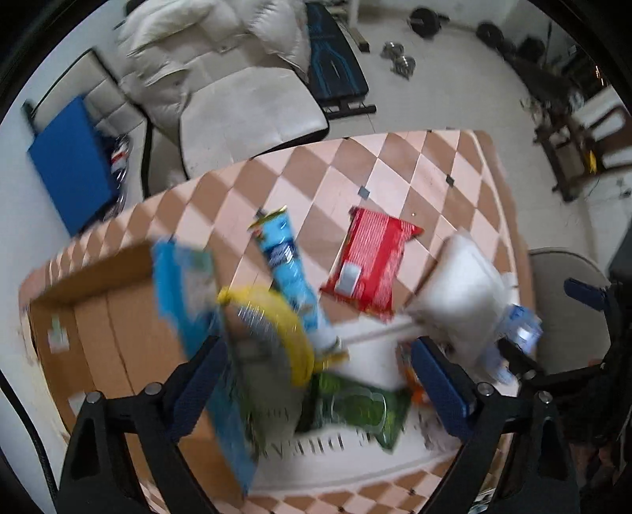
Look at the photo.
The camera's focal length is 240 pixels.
the worktop seen at (415, 174) depth value	10.1 inches
the green packet seen at (356, 407) depth	8.5 inches
camera range to point (347, 283)	9.3 inches
distant one of point (399, 442), point (195, 140)	point (195, 140)
camera-nearest of point (466, 325) and point (266, 449)	point (466, 325)
more distant: the yellow-edged packet seen at (277, 320) or point (235, 333)	point (235, 333)
depth to point (294, 347)	8.5 inches
